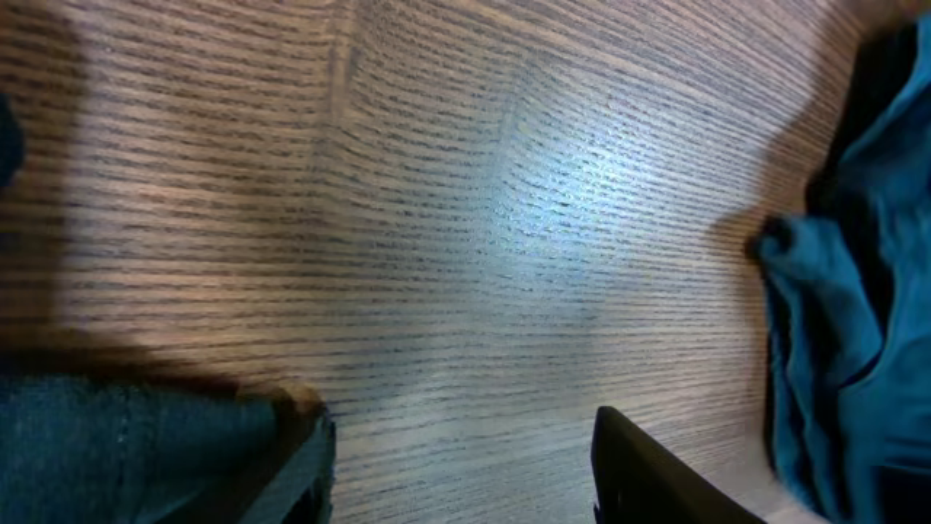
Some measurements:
How far is the dark blue garment @ (845, 255) from the end of the gripper fingers, in millimetres? 167
